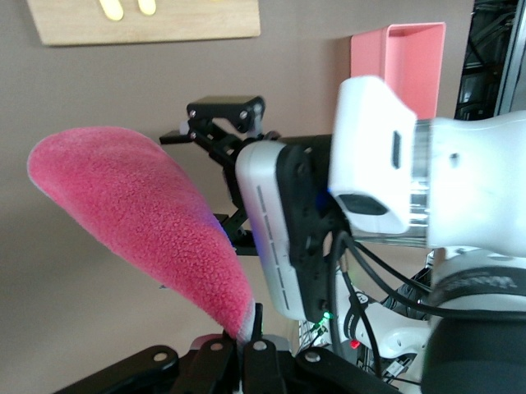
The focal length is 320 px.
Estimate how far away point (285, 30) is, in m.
0.615
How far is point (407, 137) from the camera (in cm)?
17.4
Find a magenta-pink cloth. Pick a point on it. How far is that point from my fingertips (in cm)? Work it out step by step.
Where the fingertips would meet: pixel (245, 320), depth ≈ 16.4 cm
Magenta-pink cloth: pixel (112, 178), depth ≈ 14.9 cm
Forward = object depth - fingertip depth = 14.9 - 16.4 = -1.5 cm
Right of the fingertips ≈ -6.2 cm
Down from the fingertips ≈ -7.3 cm
Straight-line distance = √(forward² + right² + down²) = √((-1.5)² + (-6.2)² + (-7.3)²) = 9.7 cm
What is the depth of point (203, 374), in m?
0.095
